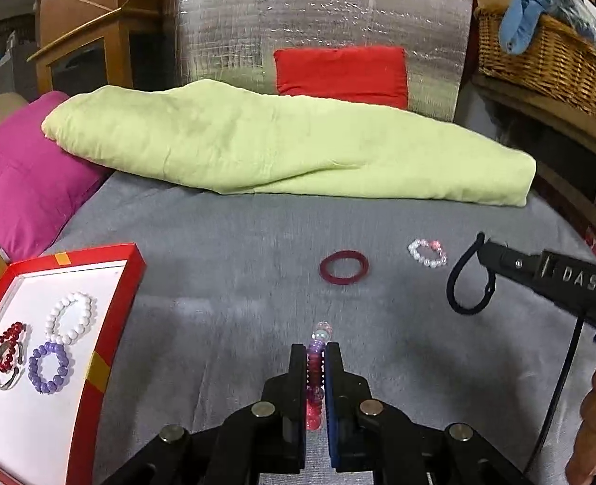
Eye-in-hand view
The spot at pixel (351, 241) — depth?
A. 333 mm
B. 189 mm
A. 333 mm
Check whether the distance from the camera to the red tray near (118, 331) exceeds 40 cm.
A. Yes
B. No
B. No
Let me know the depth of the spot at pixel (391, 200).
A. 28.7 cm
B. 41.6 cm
B. 41.6 cm
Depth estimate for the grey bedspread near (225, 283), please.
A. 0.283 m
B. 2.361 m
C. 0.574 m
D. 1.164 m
A. 0.283 m
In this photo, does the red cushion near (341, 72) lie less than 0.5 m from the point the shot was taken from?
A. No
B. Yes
A. No
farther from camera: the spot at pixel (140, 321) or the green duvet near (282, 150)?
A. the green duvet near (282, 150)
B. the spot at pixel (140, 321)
A. the green duvet near (282, 150)
